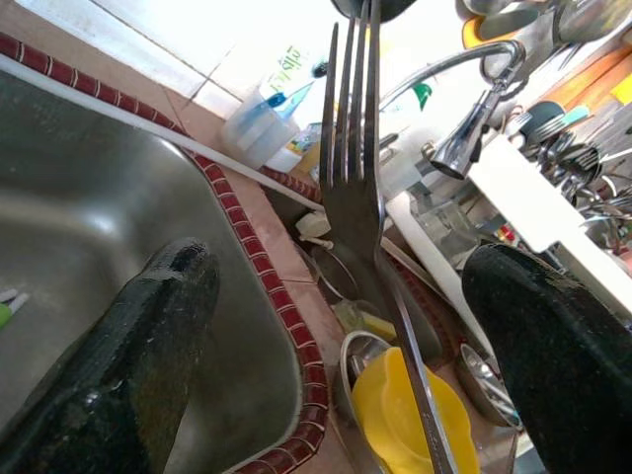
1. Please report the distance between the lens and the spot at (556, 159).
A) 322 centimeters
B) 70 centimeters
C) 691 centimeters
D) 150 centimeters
B) 70 centimeters
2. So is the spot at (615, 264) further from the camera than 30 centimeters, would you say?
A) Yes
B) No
A) Yes
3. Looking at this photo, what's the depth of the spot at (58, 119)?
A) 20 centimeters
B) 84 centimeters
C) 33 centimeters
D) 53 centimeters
C) 33 centimeters
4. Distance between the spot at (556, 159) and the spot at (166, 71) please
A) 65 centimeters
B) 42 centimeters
A) 65 centimeters
